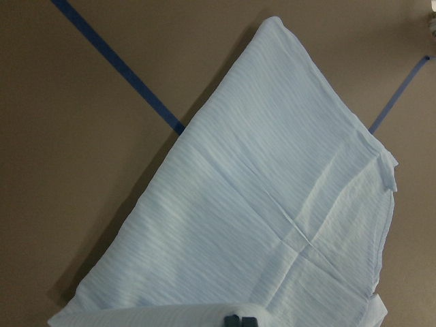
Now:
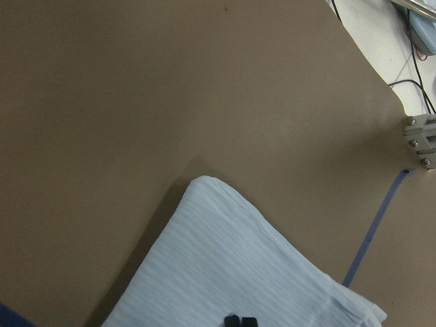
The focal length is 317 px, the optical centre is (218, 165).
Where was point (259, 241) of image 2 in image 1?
[308, 78]
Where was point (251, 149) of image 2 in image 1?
[309, 6]
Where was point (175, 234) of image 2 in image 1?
[252, 54]
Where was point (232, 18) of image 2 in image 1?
out of view
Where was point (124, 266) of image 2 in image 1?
[217, 67]
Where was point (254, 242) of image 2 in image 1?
[304, 77]
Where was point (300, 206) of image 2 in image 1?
[340, 60]
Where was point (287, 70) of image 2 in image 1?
out of view
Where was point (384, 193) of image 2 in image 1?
[406, 71]
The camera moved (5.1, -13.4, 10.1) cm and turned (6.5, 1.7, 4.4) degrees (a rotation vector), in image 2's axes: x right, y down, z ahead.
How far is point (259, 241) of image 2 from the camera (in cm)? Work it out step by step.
Same point in image 1: (308, 78)
Lens distortion: small
With the camera's turn undone = (308, 78) rotated by (-6.5, -1.7, -4.4) degrees = (290, 110)
Disparity in y = 110 - 241 = -131 px
Pixels from centre = 110 - 165 = -55 px
Depth = (focal length * move down - pixels from centre * move ahead) / disparity = (317 * (-13.4) - (-55) * 10.1) / (-131) = (-4247.8 - (-555.5)) / (-131) = -3692.3 / (-131) = 28.2 cm
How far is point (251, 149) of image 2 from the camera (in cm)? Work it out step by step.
Same point in image 1: (309, 6)
Lens distortion: small
With the camera's turn undone = (309, 6) rotated by (-6.5, -1.7, -4.4) degrees = (284, 44)
Disparity in y = 44 - 149 = -105 px
Pixels from centre = 44 - 165 = -121 px
Depth = (focal length * move down - pixels from centre * move ahead) / disparity = (317 * (-13.4) - (-121) * 10.1) / (-105) = (-4247.8 - (-1222.1)) / (-105) = -3025.7 / (-105) = 28.8 cm
